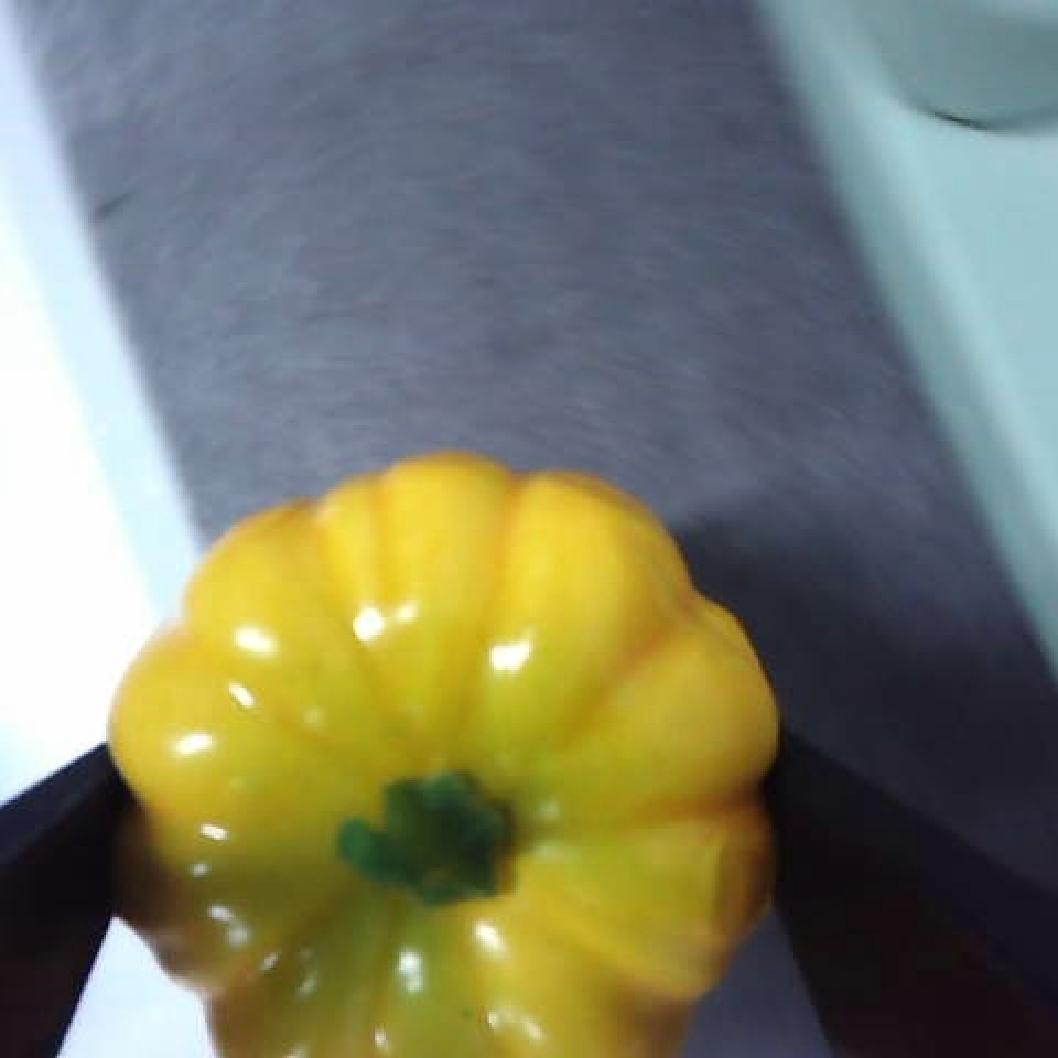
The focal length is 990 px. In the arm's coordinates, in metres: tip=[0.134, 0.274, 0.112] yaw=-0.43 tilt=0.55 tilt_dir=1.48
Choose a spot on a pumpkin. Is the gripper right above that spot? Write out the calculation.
Pumpkin: at (444, 772)
Where the gripper would land: (448, 764)
Gap right in the picture ≈ 0.003 m
Gap up in the picture ≈ 0.001 m
Picture right, in the arm's axes = (cos(yaw), sin(yaw)) = (cos(-0.43), sin(-0.43)) = (0.909, -0.417)
Picture up, in the arm's axes = (-sin(yaw), cos(yaw)) = (0.417, 0.909)
Move = gap right × picture right + gap up × picture up = 0.003 × (0.909, -0.417) + 0.001 × (0.417, 0.909) = (0.003, 0.000) m
Goal = tip + move = (0.134, 0.274) + (0.003, 0.000) = (0.137, 0.274) m
Length of the move = √(0.003² + 0.000²) = 0.003 m
Lined up (within 0.02 m)? 0.003 < 0.02, so yes
